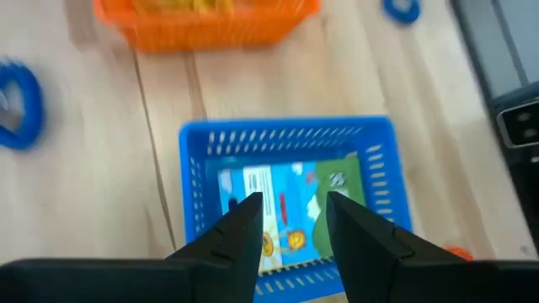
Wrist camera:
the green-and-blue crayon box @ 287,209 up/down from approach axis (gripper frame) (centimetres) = 5 down
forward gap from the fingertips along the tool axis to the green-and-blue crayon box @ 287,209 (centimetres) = 7
